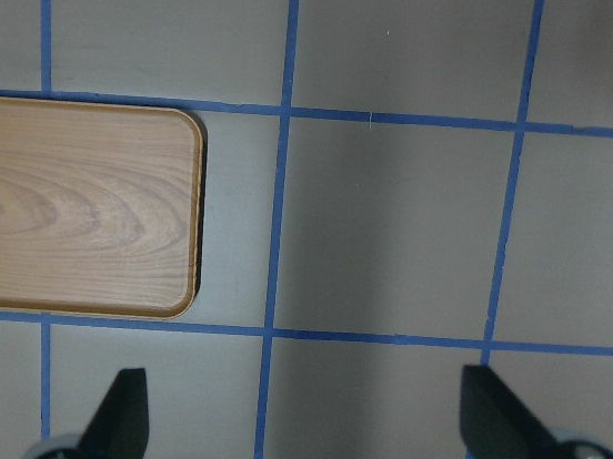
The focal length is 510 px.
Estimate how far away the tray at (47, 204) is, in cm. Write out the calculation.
True size ≈ 22.1 cm
Edge pixels: (42, 309), (55, 102)
Size in the image = √((55 − 42)² + (309 − 102)²) = 207 px
Depth = focal length × true size ÷ size in the image = 510 × 22.1 ÷ 207 = 54.4 cm
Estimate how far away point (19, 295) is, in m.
0.550
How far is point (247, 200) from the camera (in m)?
0.537
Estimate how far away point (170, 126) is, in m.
0.523
